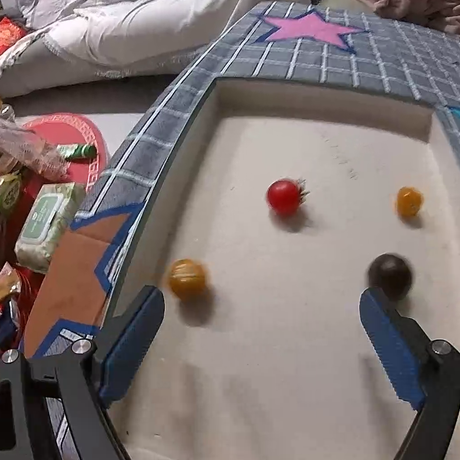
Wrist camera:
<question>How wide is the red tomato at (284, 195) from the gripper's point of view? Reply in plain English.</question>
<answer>Somewhere near 0.023 m.</answer>
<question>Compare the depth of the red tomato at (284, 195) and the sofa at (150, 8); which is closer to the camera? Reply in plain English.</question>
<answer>The red tomato is in front.</answer>
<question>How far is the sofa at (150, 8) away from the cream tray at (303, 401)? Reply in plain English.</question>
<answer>About 1.295 m.</answer>
